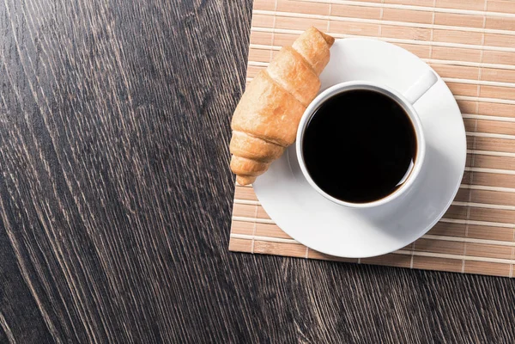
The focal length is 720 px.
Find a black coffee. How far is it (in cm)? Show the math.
Position in the image: (360, 146)
Edges: (314, 181), (405, 112)
Size in pixels = sqrt((405 - 314)^2 + (181 - 112)^2) = 114 px
True size: about 7.7 cm
Distance from the camera = focal length * true size / size in pixels = 720 * 7.7 / 114 = 48.6 cm
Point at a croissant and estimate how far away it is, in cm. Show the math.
Position in the image: (276, 105)
Edges: (237, 181), (319, 31)
Size in pixels = sqrt((319 - 237)^2 + (181 - 31)^2) = 171 px
True size: about 11.5 cm
Distance from the camera = focal length * true size / size in pixels = 720 * 11.5 / 171 = 48.4 cm
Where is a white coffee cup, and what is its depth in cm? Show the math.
Position in the image: (393, 95)
Edges: (305, 176), (436, 80)
Size in pixels = sqrt((436 - 305)^2 + (176 - 80)^2) = 162 px
True size: about 10.6 cm
Distance from the camera = focal length * true size / size in pixels = 720 * 10.6 / 162 = 47.1 cm
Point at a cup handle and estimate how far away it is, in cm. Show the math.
Position in the image: (421, 86)
Edges: (408, 101), (433, 71)
Size in pixels = sqrt((433 - 408)^2 + (101 - 71)^2) = 39 px
True size: about 2.6 cm
Distance from the camera = focal length * true size / size in pixels = 720 * 2.6 / 39 = 48.0 cm
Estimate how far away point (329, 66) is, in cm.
49.3
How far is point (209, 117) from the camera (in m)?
0.560
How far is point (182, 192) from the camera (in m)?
0.563
